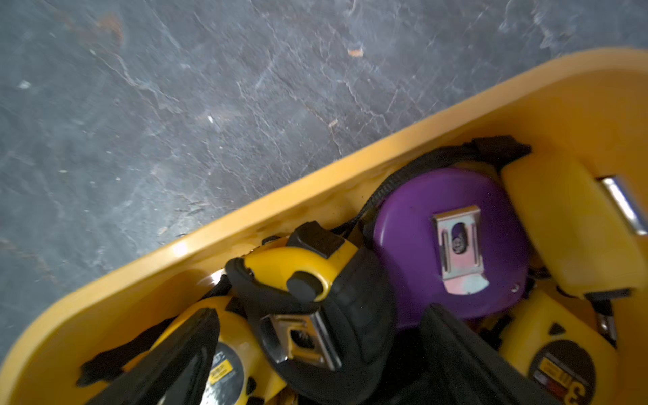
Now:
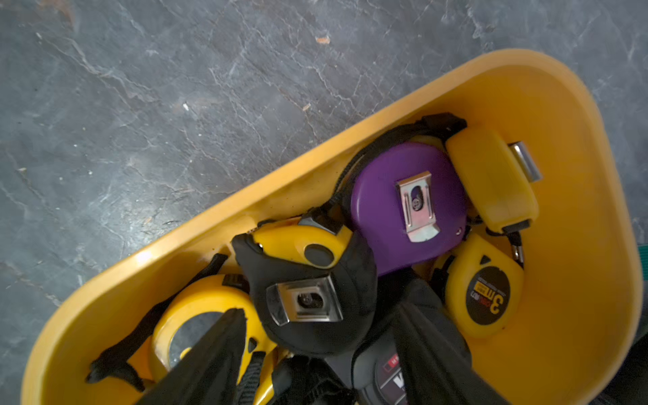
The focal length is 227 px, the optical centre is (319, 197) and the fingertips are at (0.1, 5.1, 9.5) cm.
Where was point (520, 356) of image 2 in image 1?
out of view
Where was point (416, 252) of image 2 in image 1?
[454, 308]
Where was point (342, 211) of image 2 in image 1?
[365, 242]
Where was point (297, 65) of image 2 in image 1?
[326, 79]
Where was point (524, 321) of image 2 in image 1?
out of view
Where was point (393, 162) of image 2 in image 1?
[429, 190]
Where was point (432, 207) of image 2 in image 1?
[480, 252]
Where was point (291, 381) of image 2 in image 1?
out of view
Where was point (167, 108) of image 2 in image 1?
[193, 120]
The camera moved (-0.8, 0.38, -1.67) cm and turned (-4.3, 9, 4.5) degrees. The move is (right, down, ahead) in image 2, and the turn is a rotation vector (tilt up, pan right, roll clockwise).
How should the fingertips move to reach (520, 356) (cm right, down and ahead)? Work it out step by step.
In image 1: out of view, so can't triangulate
Estimated depth ≈ 13.3 cm
Right of the camera ≈ 11.8 cm
Down from the camera ≈ 8.7 cm
From the fingertips = (right, down, depth) - fingertips = (11.8, 8.7, 13.3) - (0.1, 5.1, 9.5) = (11.7, 3.6, 3.8) cm
Would the fingertips close on that exact spot? no
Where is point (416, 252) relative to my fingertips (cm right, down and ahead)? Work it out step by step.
In image 1: (454, 308)
Lens distortion: small, but non-square pixels can throw off triangulation
Estimated depth ≈ 12.9 cm
Right of the camera = (x - centre x) × depth / focal length = (416 - 319) × 12.9 / 227 = 5.5 cm
Down from the camera = (y - centre y) × depth / focal length = (252 - 197) × 12.9 / 227 = 3.1 cm
From the fingertips = (right, down, depth) - fingertips = (5.5, 3.1, 12.9) - (0.1, 5.1, 9.5) = (5.4, -2.0, 3.4) cm
Would the fingertips close on that exact spot? no
